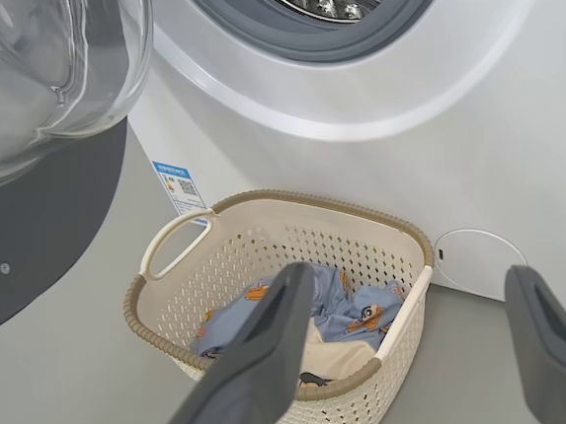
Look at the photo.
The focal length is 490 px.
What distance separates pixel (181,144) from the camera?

Maybe 65 centimeters.

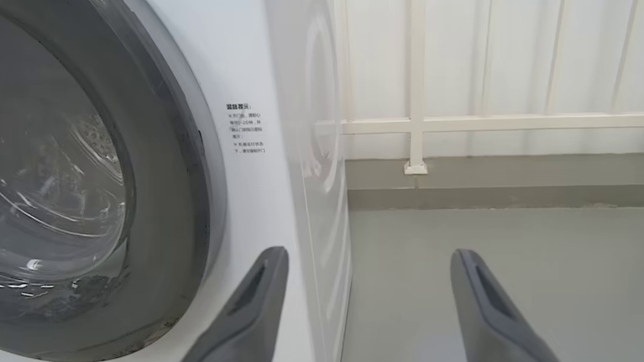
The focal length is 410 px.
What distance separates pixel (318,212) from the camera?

Maybe 51 centimeters.

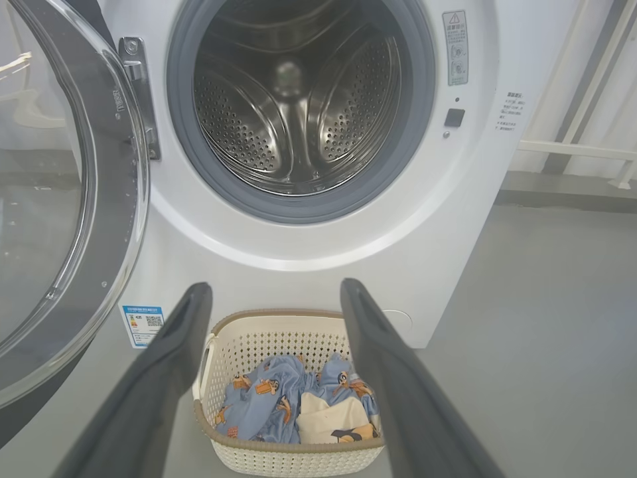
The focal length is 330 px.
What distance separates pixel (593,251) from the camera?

Maybe 112 centimeters.

